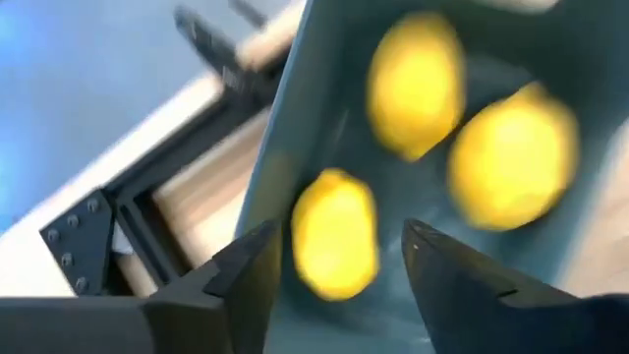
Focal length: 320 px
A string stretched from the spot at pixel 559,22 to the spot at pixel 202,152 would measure 20.7 cm.
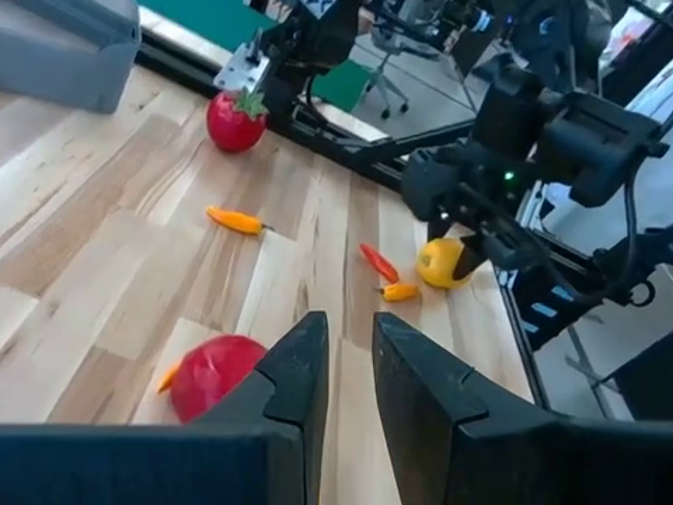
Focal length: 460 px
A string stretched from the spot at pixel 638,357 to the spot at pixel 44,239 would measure 244.3 cm.
